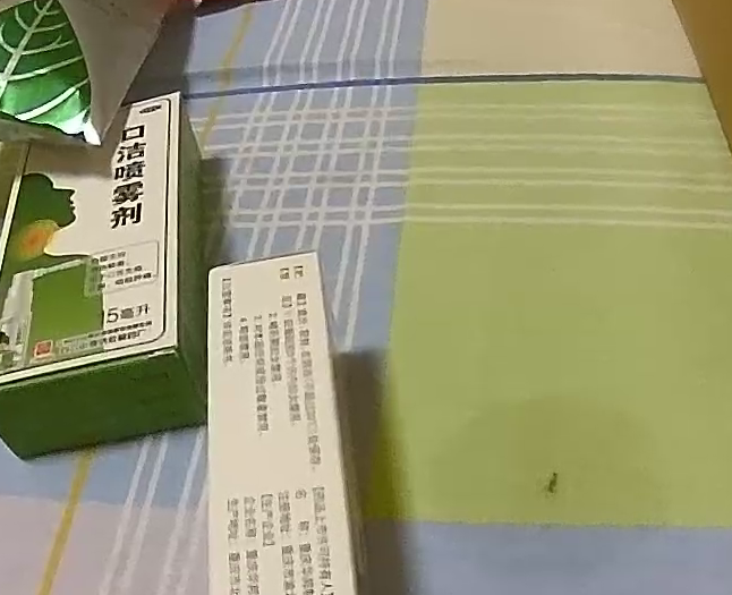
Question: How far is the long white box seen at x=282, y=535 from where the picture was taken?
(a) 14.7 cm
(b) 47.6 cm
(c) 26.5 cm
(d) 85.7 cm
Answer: a

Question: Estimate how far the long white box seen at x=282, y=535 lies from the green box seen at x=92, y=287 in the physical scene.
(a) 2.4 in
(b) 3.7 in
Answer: b

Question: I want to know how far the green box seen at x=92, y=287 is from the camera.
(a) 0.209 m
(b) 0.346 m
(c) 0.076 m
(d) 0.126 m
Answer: a

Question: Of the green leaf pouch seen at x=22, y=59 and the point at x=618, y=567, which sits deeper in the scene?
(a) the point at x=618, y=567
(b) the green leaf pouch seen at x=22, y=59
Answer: b

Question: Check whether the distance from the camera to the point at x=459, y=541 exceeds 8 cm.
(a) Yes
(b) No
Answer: a

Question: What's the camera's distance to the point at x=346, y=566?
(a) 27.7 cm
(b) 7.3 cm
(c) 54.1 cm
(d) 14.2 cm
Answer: d

